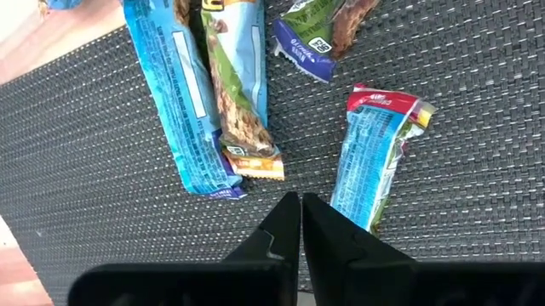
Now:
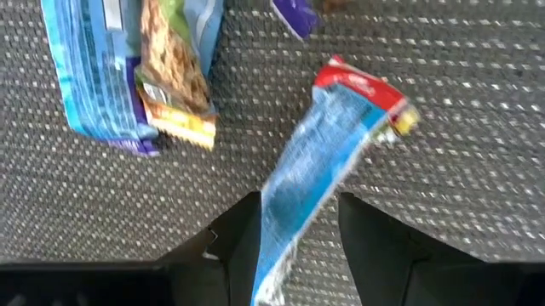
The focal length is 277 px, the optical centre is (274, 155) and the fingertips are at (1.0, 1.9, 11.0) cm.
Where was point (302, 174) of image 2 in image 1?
[356, 179]
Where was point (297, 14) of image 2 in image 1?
[318, 66]
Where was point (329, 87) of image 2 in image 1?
[356, 109]
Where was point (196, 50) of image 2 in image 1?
[255, 113]
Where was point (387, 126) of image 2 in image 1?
[411, 124]
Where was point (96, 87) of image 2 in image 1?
[198, 157]
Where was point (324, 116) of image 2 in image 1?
[359, 132]
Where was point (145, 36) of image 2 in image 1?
[222, 114]
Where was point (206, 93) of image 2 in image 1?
[270, 140]
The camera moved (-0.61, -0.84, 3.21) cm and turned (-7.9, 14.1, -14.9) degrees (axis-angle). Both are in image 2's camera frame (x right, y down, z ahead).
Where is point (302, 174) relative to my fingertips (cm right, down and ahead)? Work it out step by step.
In image 1: (356, 179)
Lens distortion: small
With the camera's turn undone = (356, 179) rotated by (7.9, -14.1, 14.9) degrees = (282, 152)
Disparity in y = 152 - 174 = -22 px
Pixels from centre = 152 - 155 = -3 px
Depth = (focal length · move down - pixels from centre · move ahead) / disparity = (277 · (-0.84) - (-3) · 3.21) / (-22) = (-232.68 - (-9.63)) / (-22) = -223.05 / (-22) = 10.1 cm
Right of the camera = (x - centre x) · depth / focal length = (302 - 274) · 10.1 / 277 = 1.0 cm
Down from the camera = (y - centre y) · depth / focal length = (174 - 155) · 10.1 / 277 = 0.7 cm
From the fingertips = (right, down, depth) - fingertips = (1.0, 0.7, 10.1) - (1.0, 1.9, 11.0) = (0.0, -1.2, -0.9) cm
Between the fingers? maybe
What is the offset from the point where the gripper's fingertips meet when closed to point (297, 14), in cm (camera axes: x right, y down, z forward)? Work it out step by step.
In image 1: (318, 66)
Lens distortion: small
With the camera's turn undone = (318, 66) rotated by (7.9, -14.1, 14.9) degrees = (278, 30)
Disparity in x = 278 - 297 = -19 px
Pixels from centre = 278 - 274 = 4 px
Depth = (focal length · move right - pixels from centre · move ahead) / disparity = (277 · (-0.61) - 4 · 3.21) / (-19) = (-168.97 - 12.84) / (-19) = -181.81 / (-19) = 9.6 cm
Right of the camera = (x - centre x) · depth / focal length = (297 - 274) · 9.6 / 277 = 0.8 cm
Down from the camera = (y - centre y) · depth / focal length = (14 - 155) · 9.6 / 277 = -4.9 cm
From the fingertips = (right, down, depth) - fingertips = (0.8, -4.9, 9.6) - (1.0, 1.9, 11.0) = (-0.2, -6.8, -1.4) cm
Between the fingers? no
